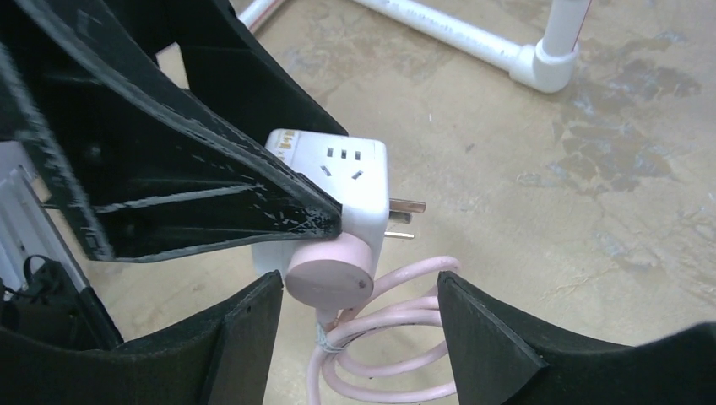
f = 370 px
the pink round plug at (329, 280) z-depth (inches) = 6
